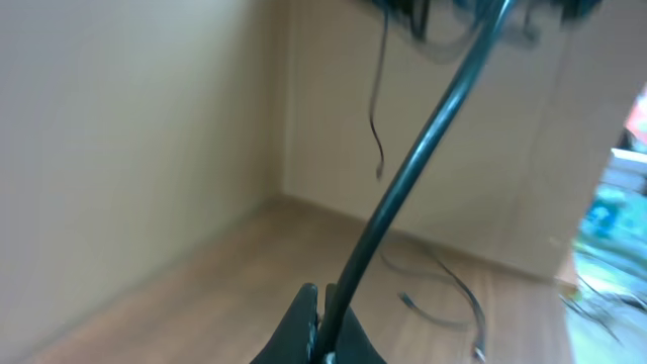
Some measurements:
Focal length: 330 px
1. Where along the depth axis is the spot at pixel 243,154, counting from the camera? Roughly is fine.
It's about 88 centimeters away.
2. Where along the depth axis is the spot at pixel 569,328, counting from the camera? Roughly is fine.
It's about 66 centimeters away.
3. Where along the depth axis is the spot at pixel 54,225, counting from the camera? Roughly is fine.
It's about 52 centimeters away.
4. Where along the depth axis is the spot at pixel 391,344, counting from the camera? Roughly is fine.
It's about 60 centimeters away.
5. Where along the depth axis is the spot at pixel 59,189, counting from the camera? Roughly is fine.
It's about 51 centimeters away.
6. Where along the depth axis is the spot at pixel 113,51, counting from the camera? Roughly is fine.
It's about 53 centimeters away.
